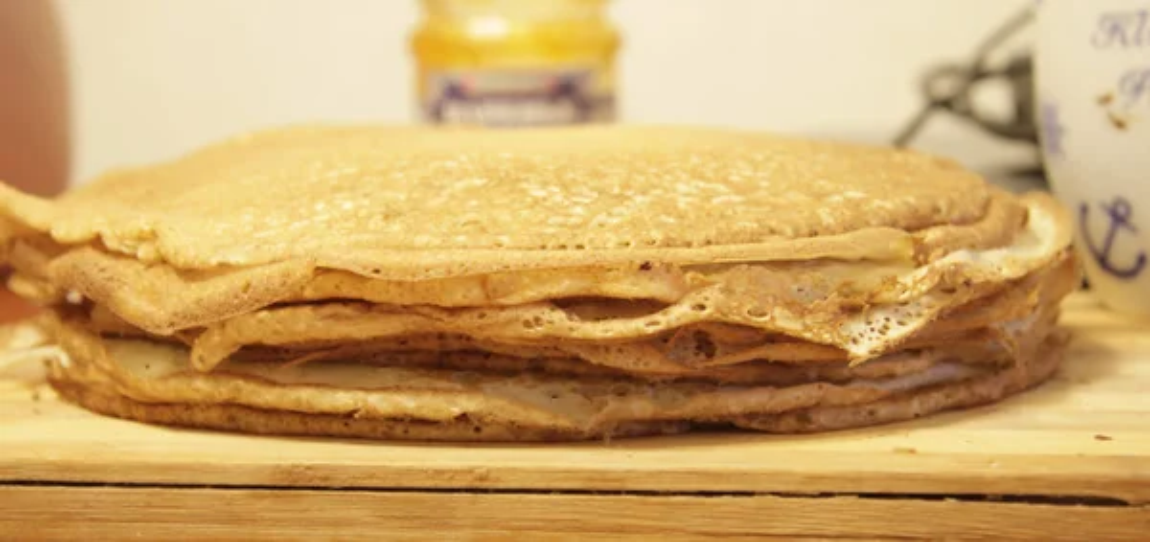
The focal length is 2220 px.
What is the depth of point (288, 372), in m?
0.51
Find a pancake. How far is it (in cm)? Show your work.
Position in the image: (508, 393)
Edges: (56, 385), (1037, 378)
Apparent size = √((1037 − 56)² + (385 − 378)²) = 981 px
Physical size ≈ 22.4 cm
Distance = focal length × physical size / apparent size = 2220 × 22.4 / 981 = 50.7 cm
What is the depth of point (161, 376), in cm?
52.0
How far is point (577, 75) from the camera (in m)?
0.71
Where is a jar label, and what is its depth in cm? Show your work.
Position in the image: (516, 98)
Edges: (424, 96), (614, 100)
Apparent size = √((614 − 424)² + (100 − 96)²) = 190 px
Physical size ≈ 6.1 cm
Distance = focal length × physical size / apparent size = 2220 × 6.1 / 190 = 71.3 cm
